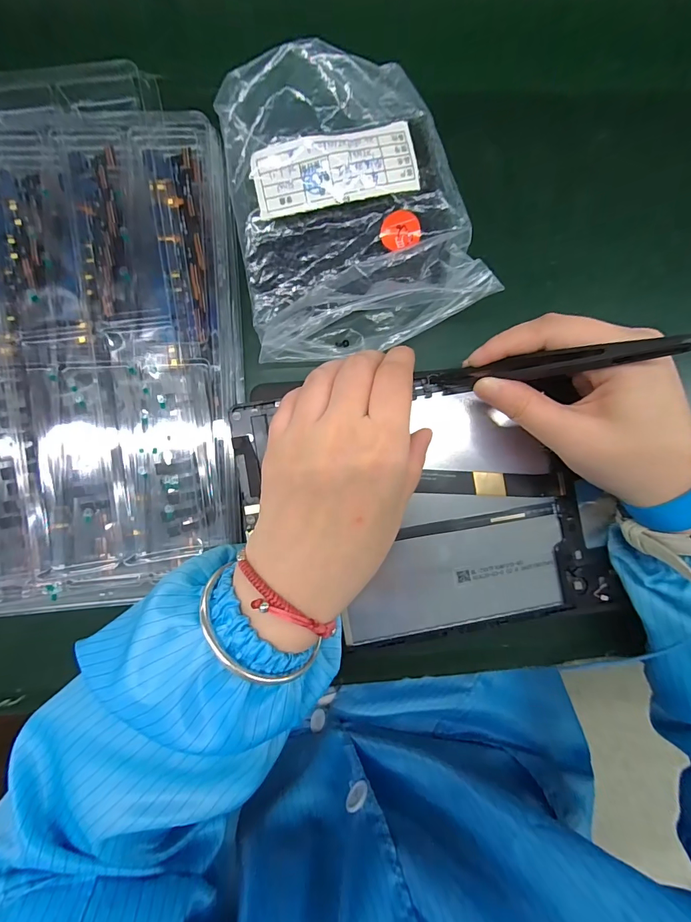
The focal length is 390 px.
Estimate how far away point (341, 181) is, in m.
0.208
